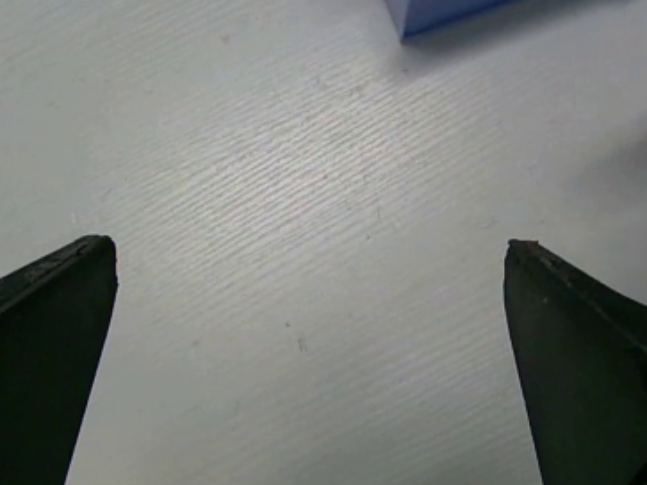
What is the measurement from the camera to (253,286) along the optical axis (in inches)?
12.89

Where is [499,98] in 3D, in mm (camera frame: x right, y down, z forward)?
(85, -69, 330)

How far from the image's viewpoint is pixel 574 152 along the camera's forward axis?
0.326 meters

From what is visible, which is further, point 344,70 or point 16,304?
point 344,70

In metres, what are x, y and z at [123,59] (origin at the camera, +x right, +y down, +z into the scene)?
(-0.099, -0.090, 0.339)

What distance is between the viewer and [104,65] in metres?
0.339

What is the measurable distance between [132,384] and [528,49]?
0.244 meters

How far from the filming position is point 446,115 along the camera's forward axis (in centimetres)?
33.0

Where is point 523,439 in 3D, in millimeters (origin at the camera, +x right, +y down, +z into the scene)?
(88, 86, 317)

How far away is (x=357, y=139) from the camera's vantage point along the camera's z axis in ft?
1.086

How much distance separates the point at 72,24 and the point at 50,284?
0.264 metres

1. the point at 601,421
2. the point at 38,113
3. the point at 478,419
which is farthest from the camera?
the point at 38,113

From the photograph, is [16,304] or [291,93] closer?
[16,304]

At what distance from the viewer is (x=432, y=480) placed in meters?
0.317

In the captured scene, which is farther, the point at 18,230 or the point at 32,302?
the point at 18,230

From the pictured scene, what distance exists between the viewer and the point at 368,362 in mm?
322

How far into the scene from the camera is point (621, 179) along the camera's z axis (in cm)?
32.4

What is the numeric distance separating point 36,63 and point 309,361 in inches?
7.78

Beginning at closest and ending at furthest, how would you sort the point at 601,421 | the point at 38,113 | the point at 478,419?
the point at 601,421 → the point at 478,419 → the point at 38,113

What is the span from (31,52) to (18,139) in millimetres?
45

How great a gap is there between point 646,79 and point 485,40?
3.11 inches

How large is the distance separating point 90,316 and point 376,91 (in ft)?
0.734

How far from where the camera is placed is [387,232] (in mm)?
327
